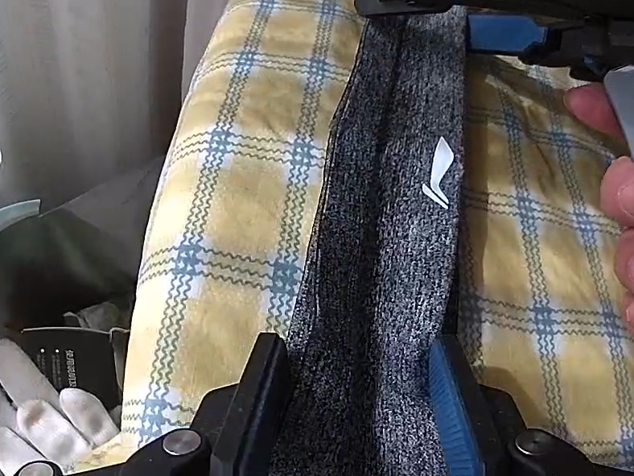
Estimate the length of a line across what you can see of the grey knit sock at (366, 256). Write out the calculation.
Physical size ≈ 4.6 cm
Endpoints: (307, 254), (458, 261)
Apparent size = sqrt((458 - 307)^2 + (261 - 254)^2) = 151 px
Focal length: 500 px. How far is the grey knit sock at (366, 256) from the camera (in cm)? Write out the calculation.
Depth = focal length * physical size / apparent size = 500 * 4.6 / 151 = 15.2 cm
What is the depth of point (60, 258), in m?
0.385
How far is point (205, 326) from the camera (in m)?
0.127
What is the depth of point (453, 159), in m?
0.170
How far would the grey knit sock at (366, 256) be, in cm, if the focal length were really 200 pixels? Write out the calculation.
Depth = focal length * physical size / apparent size = 200 * 4.6 / 151 = 6.1 cm
